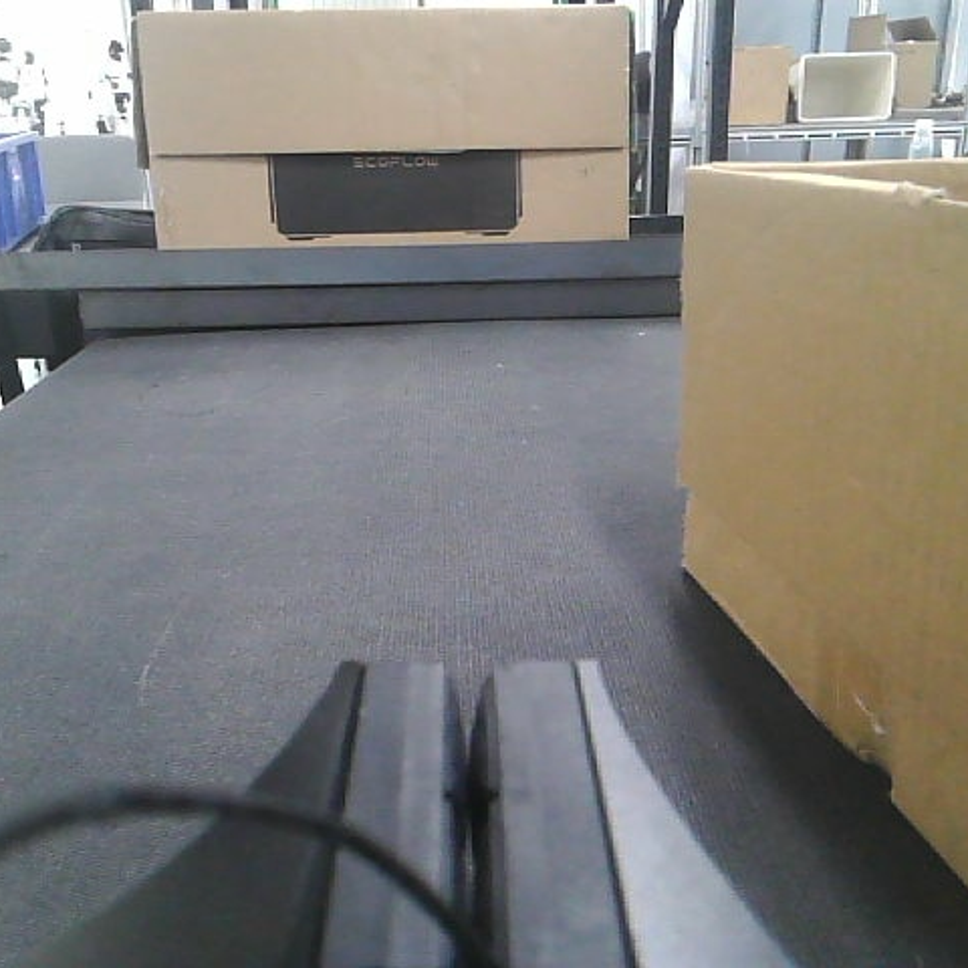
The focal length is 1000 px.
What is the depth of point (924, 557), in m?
0.290
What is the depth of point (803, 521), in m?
0.363
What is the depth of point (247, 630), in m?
0.456
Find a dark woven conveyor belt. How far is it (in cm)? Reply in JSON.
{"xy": [331, 507], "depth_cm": 59.5}
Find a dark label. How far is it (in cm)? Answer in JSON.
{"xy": [396, 198], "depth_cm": 104.4}
